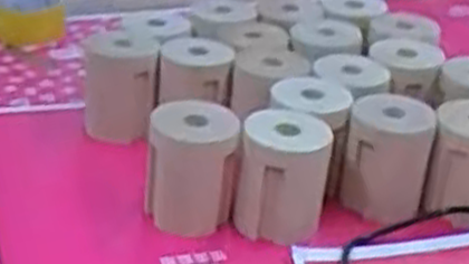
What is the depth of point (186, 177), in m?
0.79
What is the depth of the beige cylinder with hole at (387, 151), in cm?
84.5
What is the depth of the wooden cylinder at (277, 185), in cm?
81.1
